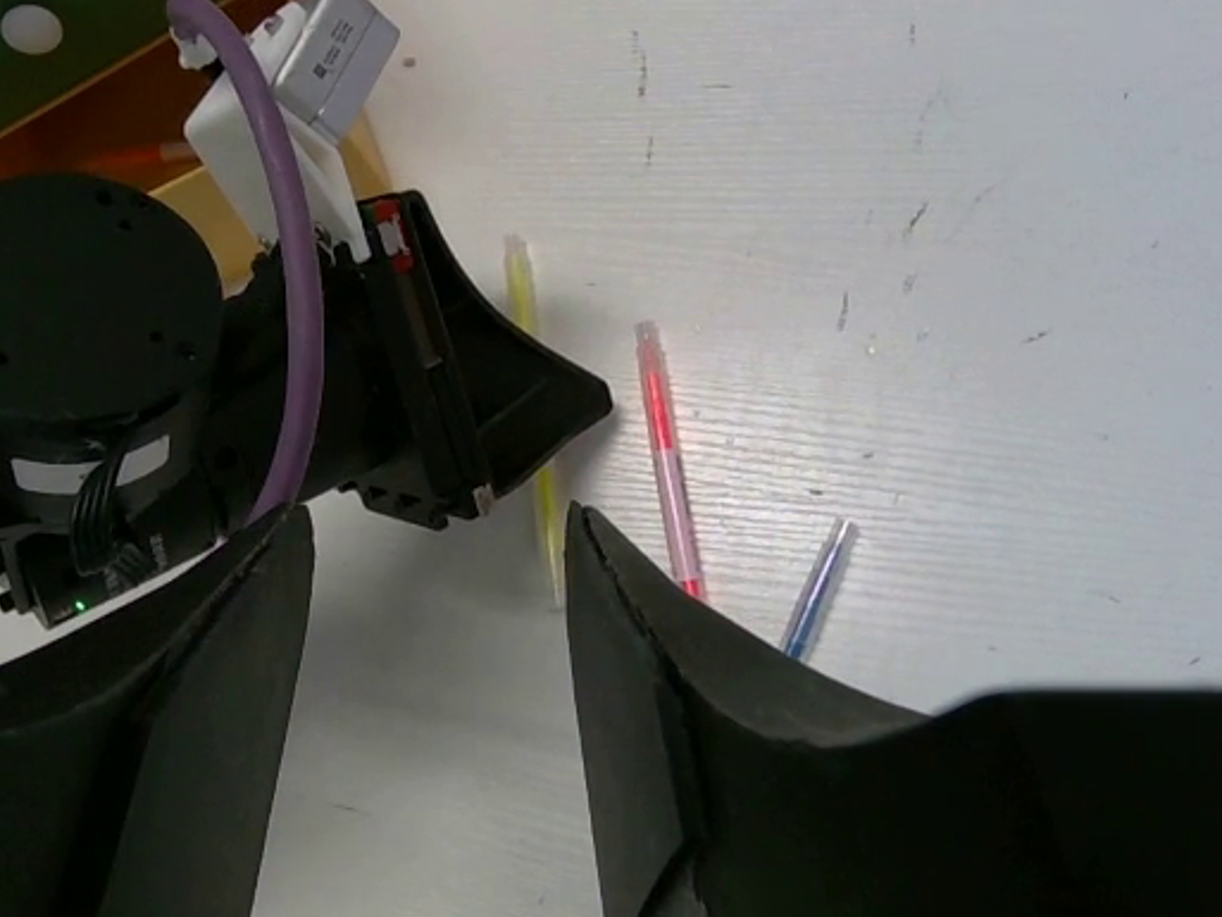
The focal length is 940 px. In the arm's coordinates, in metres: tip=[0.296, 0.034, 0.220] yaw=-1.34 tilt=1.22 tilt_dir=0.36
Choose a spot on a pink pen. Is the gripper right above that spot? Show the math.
Pink pen: at (649, 344)
Going straight down, the gripper lands at: (639, 638)
Error right in the image ≈ 0.010 m
Error up in the image ≈ 0.111 m
Image right, in the arm's axes = (cos(yaw), sin(yaw)) = (cos(-1.34), sin(-1.34)) = (0.229, -0.973)
Image up, in the arm's axes = (-sin(yaw), cos(yaw)) = (0.973, 0.229)
Move = error right · image right + error up · image up = 0.010 · (0.229, -0.973) + 0.111 · (0.973, 0.229) = (0.110, 0.016) m
New position = tip + move = (0.296, 0.034) + (0.110, 0.016) = (0.406, 0.050) m
Distance to move = √(0.110² + 0.016²) = 0.111 m
Lined up (within 0.02 m)? 0.111 ≥ 0.02, so no
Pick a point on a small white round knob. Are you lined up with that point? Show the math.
Small white round knob: at (34, 29)
Going straight down, the gripper lands at: (639, 638)
Error right in the image ≈ -0.204 m
Error up in the image ≈ 0.221 m
Image right, in the arm's axes = (cos(yaw), sin(yaw)) = (cos(-1.34), sin(-1.34)) = (0.229, -0.973)
Image up, in the arm's axes = (-sin(yaw), cos(yaw)) = (0.973, 0.229)
Move = error right · image right + error up · image up = -0.204 · (0.229, -0.973) + 0.221 · (0.973, 0.229) = (0.168, 0.249) m
New position = tip + move = (0.296, 0.034) + (0.168, 0.249) = (0.464, 0.283) m
Distance to move = √(0.168² + 0.249²) = 0.300 m
Lined up (within 0.02 m)? 0.300 ≥ 0.02, so no
